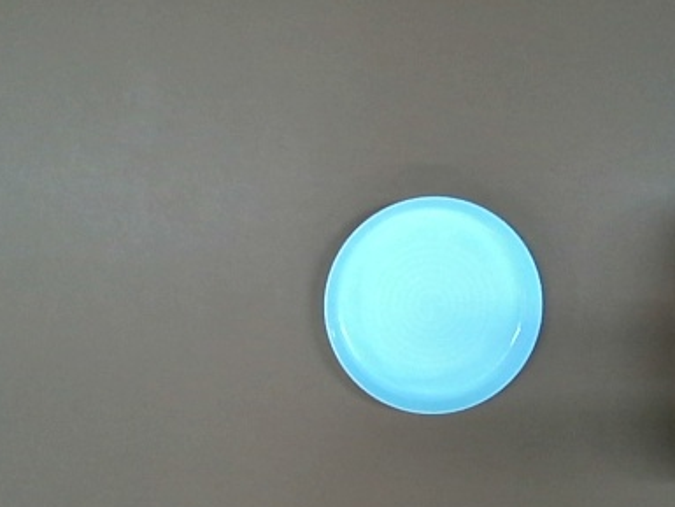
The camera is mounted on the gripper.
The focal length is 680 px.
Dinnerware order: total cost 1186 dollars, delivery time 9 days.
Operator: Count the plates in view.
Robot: One plate
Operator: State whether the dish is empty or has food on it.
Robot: Empty
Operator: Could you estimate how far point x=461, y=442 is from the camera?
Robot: 59.5 centimeters
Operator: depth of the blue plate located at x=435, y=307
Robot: 58.9 centimeters
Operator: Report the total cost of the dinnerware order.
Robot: The total cost of the dinnerware order is 1186 dollars.
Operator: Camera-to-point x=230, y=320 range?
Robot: 59.8 centimeters
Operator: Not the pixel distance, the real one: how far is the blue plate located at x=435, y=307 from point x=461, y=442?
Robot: 12.5 centimeters
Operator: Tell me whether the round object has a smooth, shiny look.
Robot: Yes, it looks smooth and shiny.
